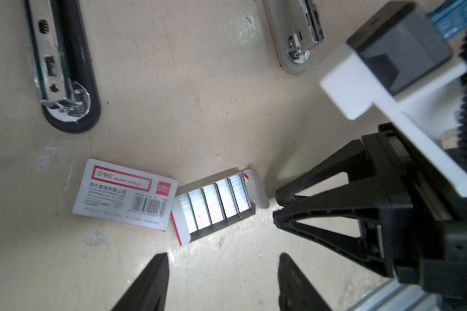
### What's the end-to-end length of the box located at (125, 195)?
68 mm.

### Which is closest to the camera between the box located at (125, 195) and the worktop located at (225, 98)?
The box.

### What is the depth value of the tray located at (181, 225)?
179 mm.

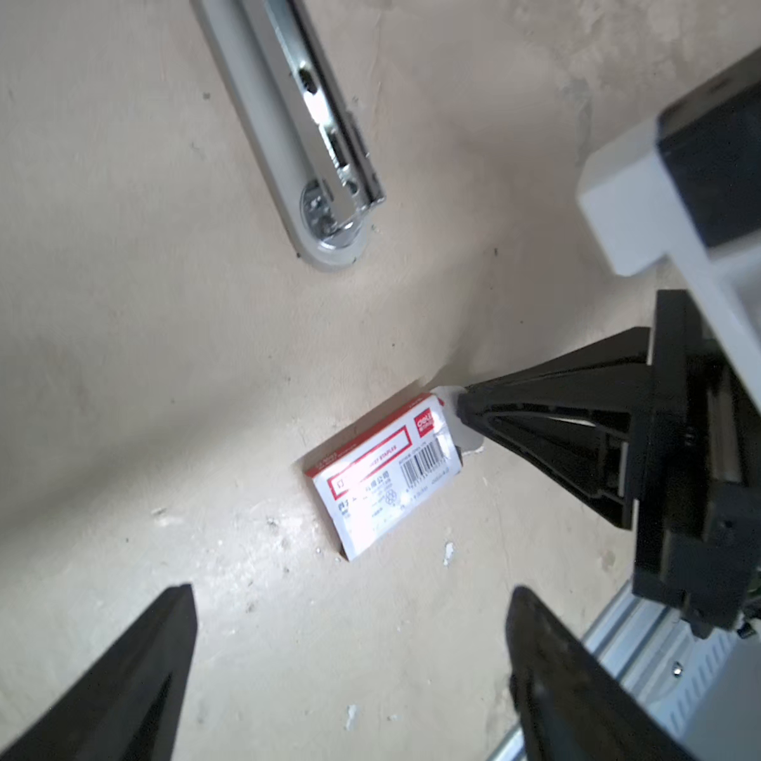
### What is the depth value of the box located at (385, 477)?
191 mm.

